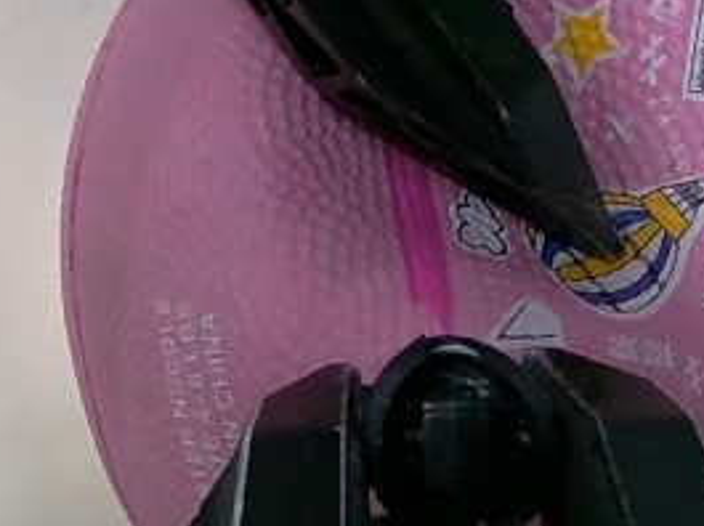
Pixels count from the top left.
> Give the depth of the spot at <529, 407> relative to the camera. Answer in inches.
~3.6 in.
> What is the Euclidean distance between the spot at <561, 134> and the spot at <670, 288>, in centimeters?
~2.2 cm.
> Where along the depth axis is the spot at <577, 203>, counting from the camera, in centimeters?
~12.0 cm.
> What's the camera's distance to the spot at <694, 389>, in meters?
~0.122 m.
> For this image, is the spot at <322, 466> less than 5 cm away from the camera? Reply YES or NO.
NO.
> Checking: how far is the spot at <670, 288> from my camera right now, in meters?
~0.121 m.
